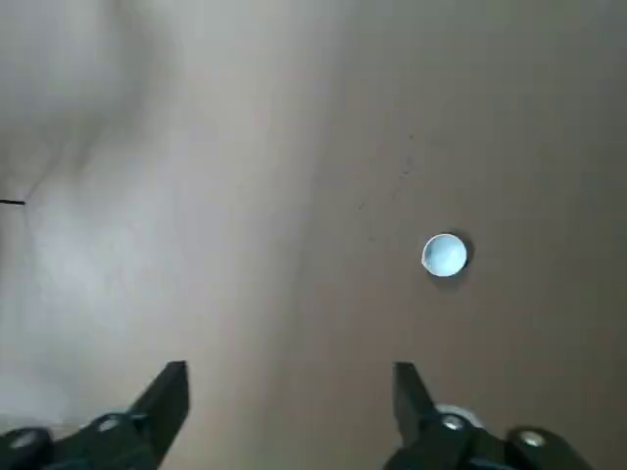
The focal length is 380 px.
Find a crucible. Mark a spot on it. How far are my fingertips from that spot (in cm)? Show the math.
Where the fingertips would meet: pixel (294, 369), depth: about 15.6 cm
Crucible: pixel (446, 256), depth: about 59.4 cm
Ahead = object depth - fingertip depth = 59.4 - 15.6 = 43.8 cm
Right of the fingertips: about 21.5 cm
Down from the fingertips: about -2.4 cm
Distance = sqrt(ahead^2 + right^2 + down^2) = sqrt(43.8^2 + 21.5^2 + (-2.4)^2) = 48.9 cm
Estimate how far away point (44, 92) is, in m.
0.598
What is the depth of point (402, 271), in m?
0.609
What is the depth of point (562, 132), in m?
0.577
